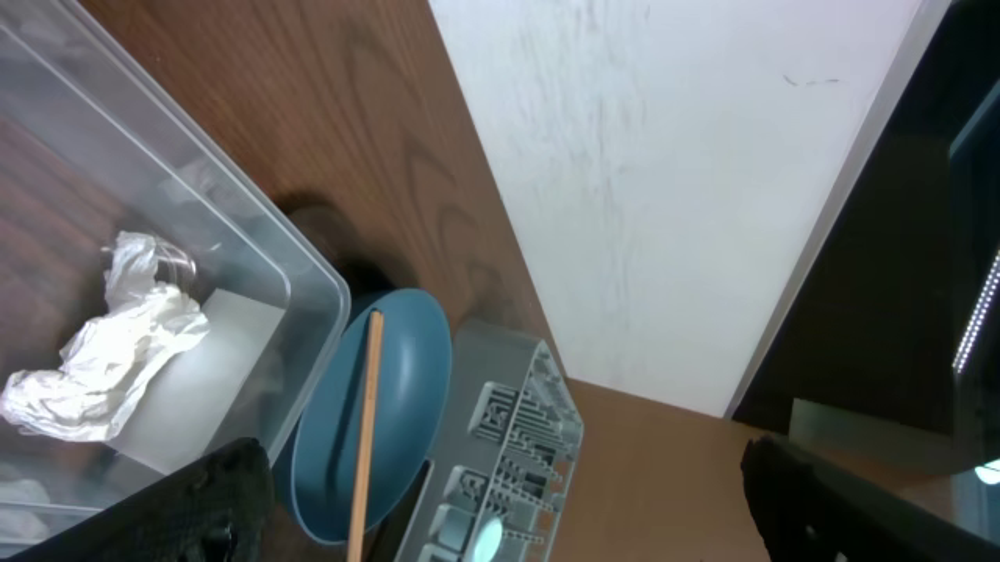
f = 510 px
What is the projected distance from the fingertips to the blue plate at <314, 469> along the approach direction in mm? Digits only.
227
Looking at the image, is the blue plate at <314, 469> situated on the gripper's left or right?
left
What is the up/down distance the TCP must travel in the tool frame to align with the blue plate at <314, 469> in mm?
down: 242
